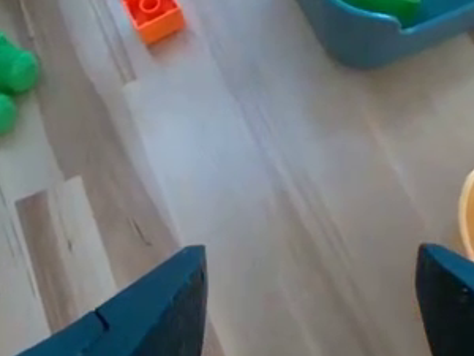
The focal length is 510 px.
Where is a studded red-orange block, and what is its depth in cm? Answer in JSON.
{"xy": [152, 8], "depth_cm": 33.9}
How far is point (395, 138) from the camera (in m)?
0.32
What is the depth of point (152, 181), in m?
0.32
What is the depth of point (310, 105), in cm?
33.0
